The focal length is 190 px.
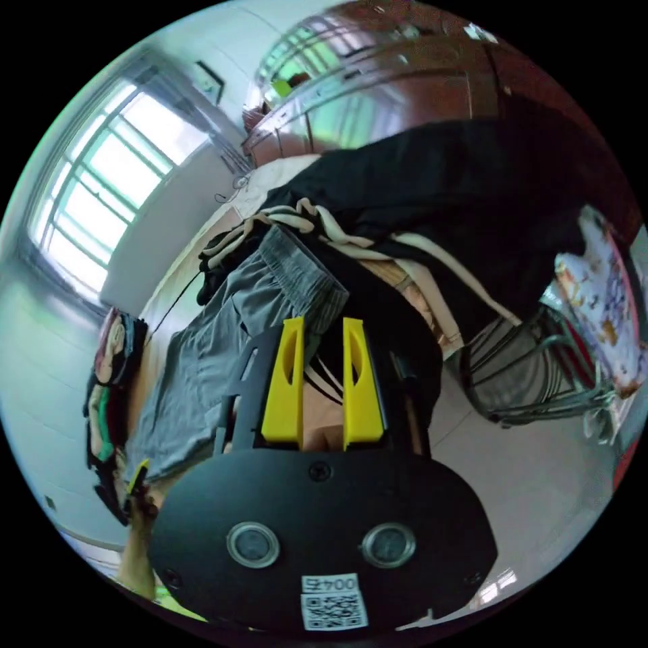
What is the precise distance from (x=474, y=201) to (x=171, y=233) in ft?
8.42

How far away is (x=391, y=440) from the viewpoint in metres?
0.06

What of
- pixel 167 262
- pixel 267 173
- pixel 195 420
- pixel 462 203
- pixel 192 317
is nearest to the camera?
pixel 462 203

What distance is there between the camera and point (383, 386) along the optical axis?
75mm

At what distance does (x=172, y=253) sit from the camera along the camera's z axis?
1.69 metres

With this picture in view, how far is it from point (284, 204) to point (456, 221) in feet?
1.70

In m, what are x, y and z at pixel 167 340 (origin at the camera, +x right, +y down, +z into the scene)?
(-0.694, 0.046, 0.650)

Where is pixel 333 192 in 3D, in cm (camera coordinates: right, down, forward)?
(1.7, -33.8, 39.5)

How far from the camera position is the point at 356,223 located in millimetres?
316

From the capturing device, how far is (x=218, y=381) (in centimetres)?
34.2

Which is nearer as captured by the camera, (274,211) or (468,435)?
(274,211)

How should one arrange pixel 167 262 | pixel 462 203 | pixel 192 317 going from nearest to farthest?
pixel 462 203, pixel 192 317, pixel 167 262

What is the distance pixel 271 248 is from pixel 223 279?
26.9 centimetres

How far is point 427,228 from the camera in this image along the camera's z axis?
24.3 cm

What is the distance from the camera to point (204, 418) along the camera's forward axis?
0.32m

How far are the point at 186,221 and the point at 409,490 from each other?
2545 mm

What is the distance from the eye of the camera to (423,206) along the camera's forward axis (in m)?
0.24

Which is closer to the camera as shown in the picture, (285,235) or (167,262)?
(285,235)

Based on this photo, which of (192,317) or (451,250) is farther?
(192,317)

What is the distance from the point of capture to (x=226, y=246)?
0.51 meters

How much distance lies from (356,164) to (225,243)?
44.1cm

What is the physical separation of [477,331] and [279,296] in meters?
0.33

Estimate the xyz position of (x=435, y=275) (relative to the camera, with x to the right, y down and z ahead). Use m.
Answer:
(0.165, -0.083, 0.254)
